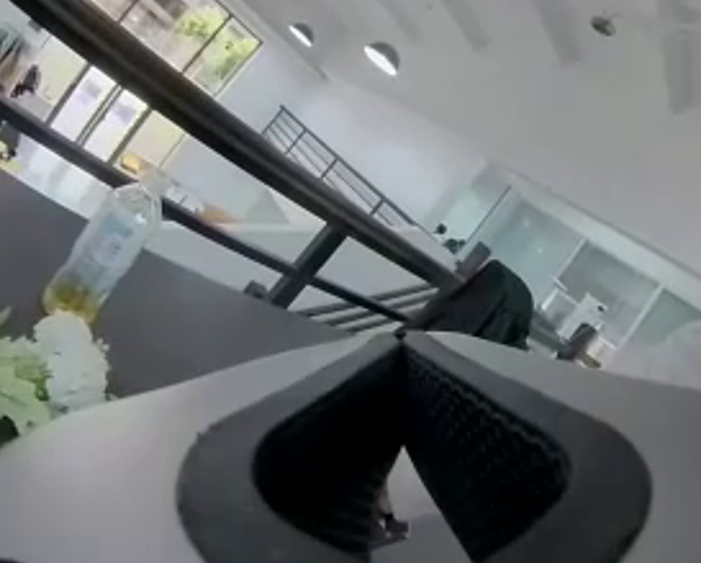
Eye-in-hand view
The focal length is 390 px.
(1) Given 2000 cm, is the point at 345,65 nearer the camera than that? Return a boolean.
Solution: true
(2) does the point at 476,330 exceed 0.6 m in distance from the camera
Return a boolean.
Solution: true
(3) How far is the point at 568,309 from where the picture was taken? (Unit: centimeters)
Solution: The camera is 500.6 cm from the point at 568,309.
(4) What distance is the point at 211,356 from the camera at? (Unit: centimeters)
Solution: 62.7 cm.
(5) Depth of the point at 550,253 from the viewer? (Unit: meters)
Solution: 5.286 m.
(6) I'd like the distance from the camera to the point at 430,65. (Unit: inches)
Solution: It's 216.4 in away.
